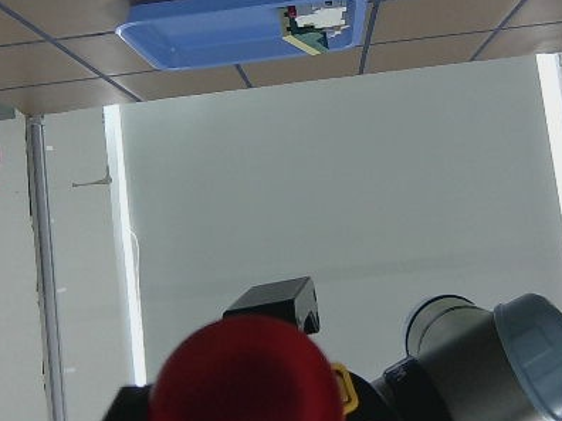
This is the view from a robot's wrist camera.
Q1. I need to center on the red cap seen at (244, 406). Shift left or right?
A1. Left.

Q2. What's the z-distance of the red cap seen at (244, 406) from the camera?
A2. 13.0 centimeters.

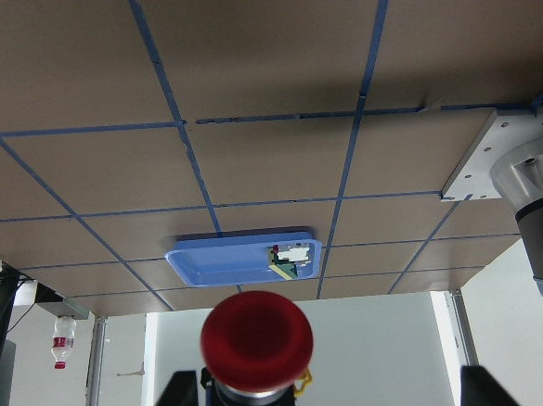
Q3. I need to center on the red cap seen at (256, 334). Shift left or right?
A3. Left.

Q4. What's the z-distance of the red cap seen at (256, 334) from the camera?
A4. 15.8 centimeters.

